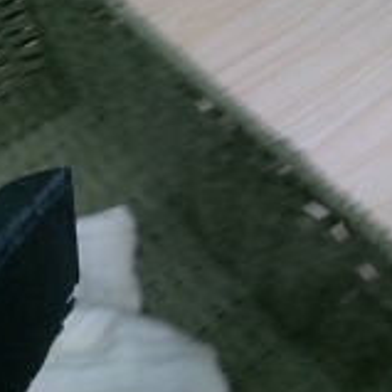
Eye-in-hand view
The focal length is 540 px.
Operator: Not the pixel distance, the real one: how far is the surface at (50, 260) from the cloth near (129, 388)?
A: 6.9 cm B: 12.0 cm
Robot: B
Operator: The cloth near (129, 388) vs the surface at (336, 131): is the first one farther from the camera?
A: No B: Yes
Robot: A
Operator: Check whether the surface at (50, 260) lies at a greater depth than the surface at (55, 366).
A: Yes B: No
Robot: B
